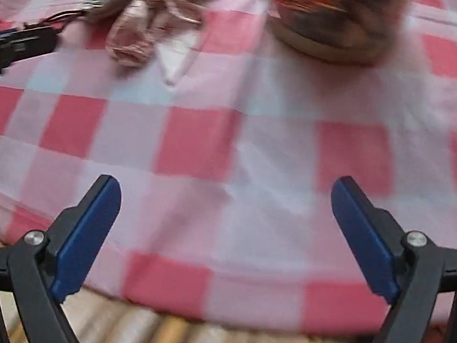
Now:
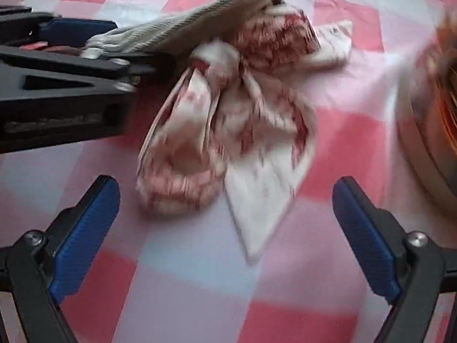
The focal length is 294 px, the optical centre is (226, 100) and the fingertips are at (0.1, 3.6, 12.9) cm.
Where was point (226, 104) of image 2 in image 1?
[157, 16]
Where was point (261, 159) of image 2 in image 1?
[176, 37]
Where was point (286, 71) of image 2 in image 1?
out of view
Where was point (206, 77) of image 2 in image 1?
out of view
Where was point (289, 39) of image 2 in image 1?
out of view
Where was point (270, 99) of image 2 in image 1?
[180, 9]
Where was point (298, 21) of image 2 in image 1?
out of view
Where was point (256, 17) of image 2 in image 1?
out of view
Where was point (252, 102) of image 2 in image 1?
[169, 10]
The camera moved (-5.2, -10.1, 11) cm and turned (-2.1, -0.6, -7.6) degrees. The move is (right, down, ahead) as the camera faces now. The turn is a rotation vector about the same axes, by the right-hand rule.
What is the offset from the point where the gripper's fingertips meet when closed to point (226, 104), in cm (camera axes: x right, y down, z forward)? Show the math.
Match in image 1: (157, 16)
Lens distortion: too large to triangulate
Estimated depth: about 14.9 cm
Right of the camera = (x - centre x) * depth / focal length = (226 - 226) * 14.9 / 294 = 0.0 cm
Down from the camera = (y - centre y) * depth / focal length = (104 - 100) * 14.9 / 294 = 0.2 cm
From the fingertips = (right, down, depth) - fingertips = (0.0, 0.2, 14.9) - (0.1, 3.6, 12.9) = (-0.1, -3.4, 2.0) cm
Between the fingers? no
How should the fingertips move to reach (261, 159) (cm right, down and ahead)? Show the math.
Match in image 1: (176, 37)
Lens distortion: small
Corrected for the turn = (176, 37) rotated by (2.1, 0.6, 7.6) degrees = (188, 20)
Parallax in y = 20 - 159 = -139 px
Pixels from centre = 20 - 100 = -80 px
Depth = (focal length * move down - pixels from centre * move ahead) / parallax = (294 * (-10.1) - (-80) * 11) / (-139) = (-2969.4 - (-880)) / (-139) = -2089.4 / (-139) = 15.0 cm
Right of the camera = (x - centre x) * depth / focal length = (261 - 226) * 15.0 / 294 = 1.8 cm
Down from the camera = (y - centre y) * depth / focal length = (159 - 100) * 15.0 / 294 = 3.0 cm
From the fingertips = (right, down, depth) - fingertips = (1.8, 3.0, 15.0) - (0.1, 3.6, 12.9) = (1.7, -0.6, 2.1) cm
Between the fingers? no
